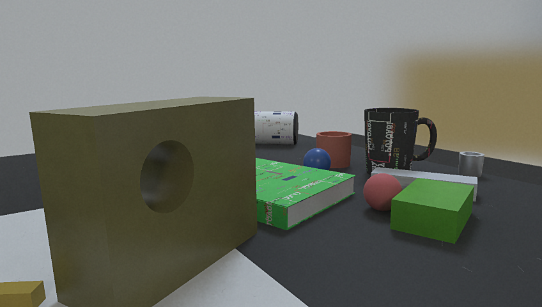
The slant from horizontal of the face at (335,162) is 89°.
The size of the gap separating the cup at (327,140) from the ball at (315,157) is 0.03m.
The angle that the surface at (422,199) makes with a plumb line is 90°.
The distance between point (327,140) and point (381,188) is 0.22m.
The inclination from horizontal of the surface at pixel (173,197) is 34°.
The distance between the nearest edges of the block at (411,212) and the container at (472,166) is 0.16m.
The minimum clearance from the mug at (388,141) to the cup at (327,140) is 0.03m.
